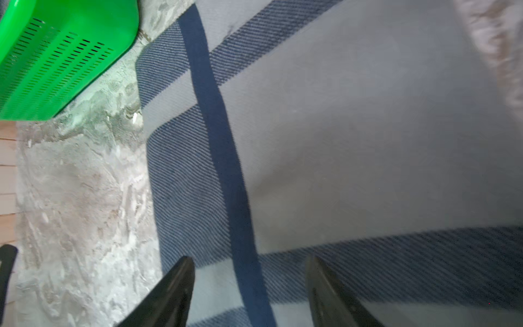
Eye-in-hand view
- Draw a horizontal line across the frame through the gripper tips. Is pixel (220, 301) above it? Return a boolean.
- false
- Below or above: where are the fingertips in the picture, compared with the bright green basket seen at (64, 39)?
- below
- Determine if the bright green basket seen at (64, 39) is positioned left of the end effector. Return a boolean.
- true
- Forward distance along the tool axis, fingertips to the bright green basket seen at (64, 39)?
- 0.162 metres
